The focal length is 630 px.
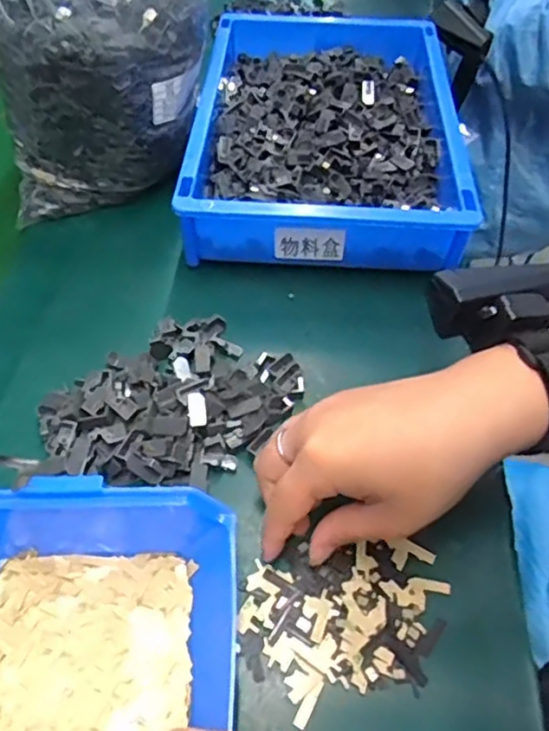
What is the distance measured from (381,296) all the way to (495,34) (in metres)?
0.352

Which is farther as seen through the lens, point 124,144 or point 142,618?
point 124,144

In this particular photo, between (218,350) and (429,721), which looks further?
(218,350)

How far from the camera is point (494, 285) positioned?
0.327m

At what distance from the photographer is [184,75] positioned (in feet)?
1.530

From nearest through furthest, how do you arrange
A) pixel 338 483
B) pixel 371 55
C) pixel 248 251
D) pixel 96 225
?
pixel 338 483 < pixel 248 251 < pixel 96 225 < pixel 371 55

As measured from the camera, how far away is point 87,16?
1.435 ft

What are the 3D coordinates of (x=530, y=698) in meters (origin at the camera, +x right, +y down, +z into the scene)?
(0.118, 0.153, 0.304)

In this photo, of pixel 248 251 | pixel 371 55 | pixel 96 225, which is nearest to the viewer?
pixel 248 251

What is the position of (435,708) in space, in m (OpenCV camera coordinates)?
(0.073, 0.156, 0.300)

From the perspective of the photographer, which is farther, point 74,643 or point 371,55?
point 371,55

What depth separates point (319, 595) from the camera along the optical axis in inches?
13.07

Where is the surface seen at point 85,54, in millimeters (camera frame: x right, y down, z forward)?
(-126, -207, 404)

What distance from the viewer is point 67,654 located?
30.3cm

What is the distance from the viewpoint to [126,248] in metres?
0.501

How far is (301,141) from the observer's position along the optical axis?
50.4 cm

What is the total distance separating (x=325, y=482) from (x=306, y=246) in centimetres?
21.2

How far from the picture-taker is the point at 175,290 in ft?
1.558

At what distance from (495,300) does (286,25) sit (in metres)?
0.428

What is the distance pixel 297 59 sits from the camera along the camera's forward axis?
23.67 inches

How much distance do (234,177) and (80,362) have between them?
0.602ft

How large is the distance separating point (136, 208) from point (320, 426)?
30.3 cm

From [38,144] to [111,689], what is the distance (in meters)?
0.386
